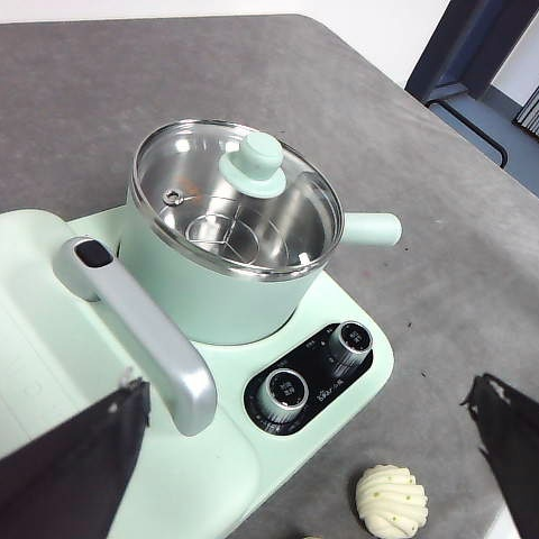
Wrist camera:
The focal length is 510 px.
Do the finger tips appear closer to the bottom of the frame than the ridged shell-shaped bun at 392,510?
no
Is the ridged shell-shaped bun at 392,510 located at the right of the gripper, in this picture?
yes
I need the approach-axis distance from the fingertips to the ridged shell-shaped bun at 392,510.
about 0.192 m
